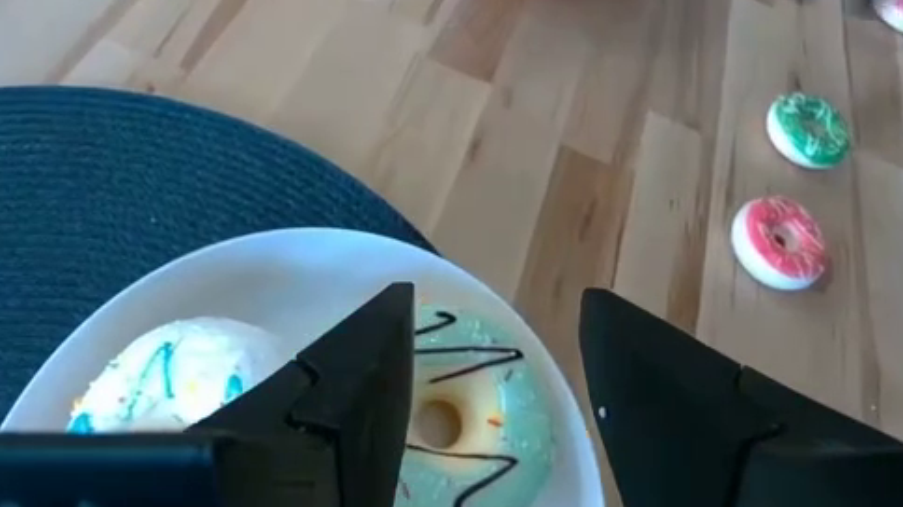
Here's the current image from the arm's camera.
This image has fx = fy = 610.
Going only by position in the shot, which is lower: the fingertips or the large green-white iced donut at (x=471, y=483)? the large green-white iced donut at (x=471, y=483)
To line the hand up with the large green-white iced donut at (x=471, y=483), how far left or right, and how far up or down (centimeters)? left: 0.5; down: 9.5
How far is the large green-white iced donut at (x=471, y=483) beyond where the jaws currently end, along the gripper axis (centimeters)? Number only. 5.9
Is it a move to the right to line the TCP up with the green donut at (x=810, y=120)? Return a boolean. true
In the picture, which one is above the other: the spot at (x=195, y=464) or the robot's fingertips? the robot's fingertips
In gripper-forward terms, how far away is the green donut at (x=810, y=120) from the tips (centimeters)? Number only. 25.4
